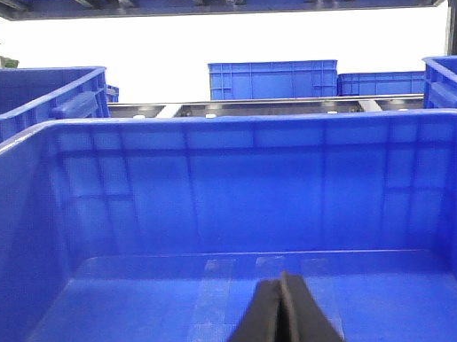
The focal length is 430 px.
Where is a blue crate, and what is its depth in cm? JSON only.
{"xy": [295, 79], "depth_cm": 130.4}
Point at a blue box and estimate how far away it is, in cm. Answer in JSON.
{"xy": [137, 229], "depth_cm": 46.8}
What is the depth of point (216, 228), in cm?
46.7
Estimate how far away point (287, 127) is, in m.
0.419
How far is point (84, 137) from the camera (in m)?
0.427
